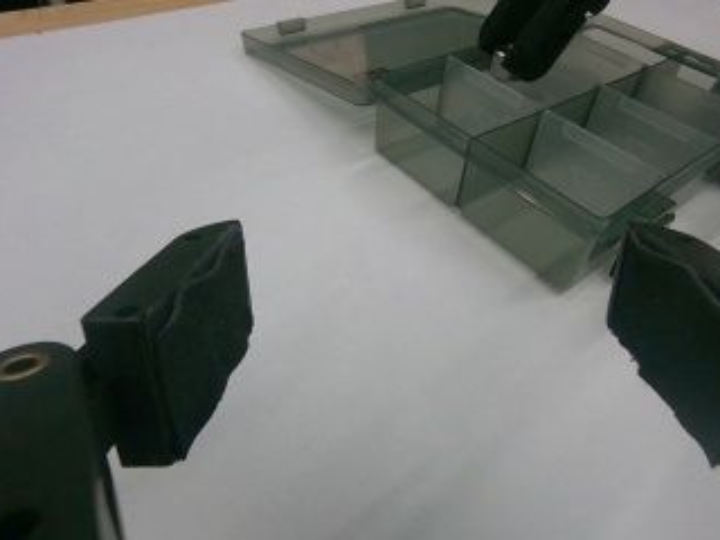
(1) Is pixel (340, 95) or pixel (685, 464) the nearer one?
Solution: Pixel (685, 464).
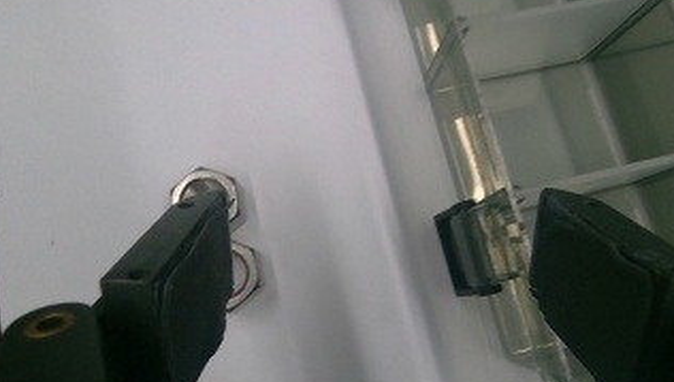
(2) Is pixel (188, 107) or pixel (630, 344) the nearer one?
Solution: Pixel (630, 344).
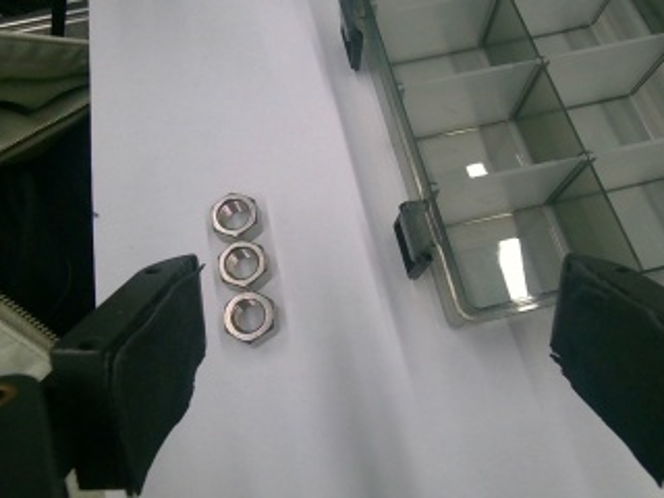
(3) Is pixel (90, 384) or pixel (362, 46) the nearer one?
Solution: Pixel (90, 384).
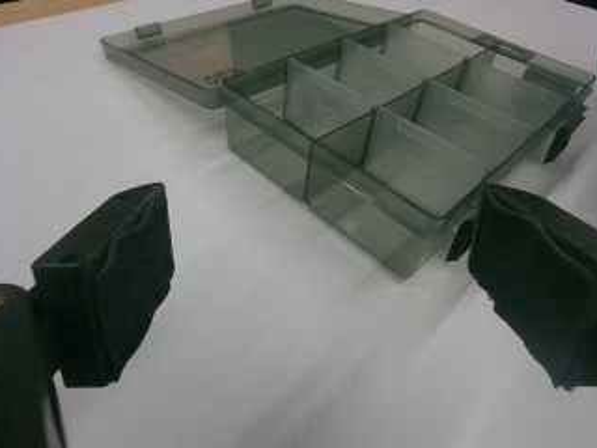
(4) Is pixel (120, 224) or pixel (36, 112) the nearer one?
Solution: Pixel (120, 224).
